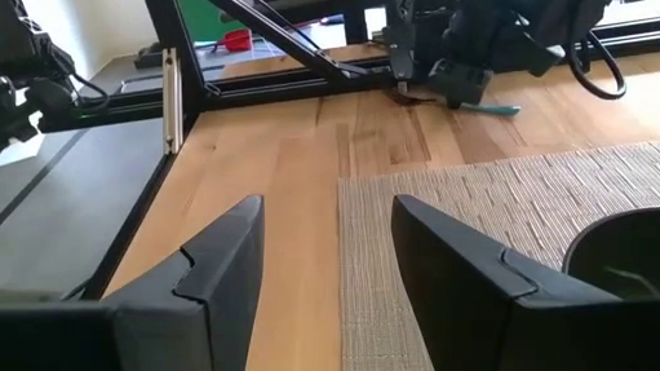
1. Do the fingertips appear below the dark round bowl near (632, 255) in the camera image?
no
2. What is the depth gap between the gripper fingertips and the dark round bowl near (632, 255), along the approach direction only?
roughly 117mm
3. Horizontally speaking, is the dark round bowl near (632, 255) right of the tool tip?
yes
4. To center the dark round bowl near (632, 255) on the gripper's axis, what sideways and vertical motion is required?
196mm right, 100mm down
